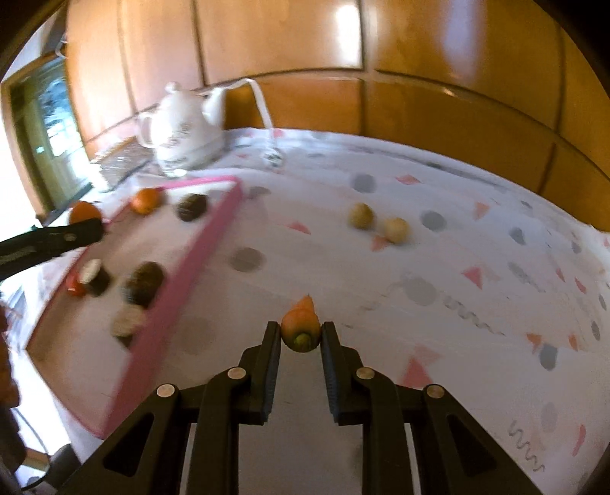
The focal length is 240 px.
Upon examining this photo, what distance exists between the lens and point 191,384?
5.09 inches

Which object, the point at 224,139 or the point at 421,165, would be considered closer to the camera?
the point at 421,165

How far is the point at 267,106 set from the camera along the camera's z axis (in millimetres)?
411

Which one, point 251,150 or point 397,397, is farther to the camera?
point 251,150

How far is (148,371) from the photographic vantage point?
0.128 m

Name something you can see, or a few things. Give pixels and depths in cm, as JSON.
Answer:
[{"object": "small carrot", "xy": [300, 329], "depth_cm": 11.2}]

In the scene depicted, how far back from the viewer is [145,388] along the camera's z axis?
0.402 feet

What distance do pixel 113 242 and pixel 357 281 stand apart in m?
0.319

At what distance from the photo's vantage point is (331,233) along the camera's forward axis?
231mm

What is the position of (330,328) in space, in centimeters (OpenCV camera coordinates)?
(1.5, 3.1, 11.2)

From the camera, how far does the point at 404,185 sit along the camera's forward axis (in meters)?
0.260

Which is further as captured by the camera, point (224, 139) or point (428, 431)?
point (224, 139)

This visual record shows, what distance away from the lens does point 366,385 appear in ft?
0.245

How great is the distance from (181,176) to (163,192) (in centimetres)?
11.1

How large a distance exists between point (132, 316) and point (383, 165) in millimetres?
373

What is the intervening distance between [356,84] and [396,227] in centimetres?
30.5

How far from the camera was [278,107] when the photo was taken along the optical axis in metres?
0.405

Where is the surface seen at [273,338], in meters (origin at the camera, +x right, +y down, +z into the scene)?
(-0.012, 0.034, 0.105)
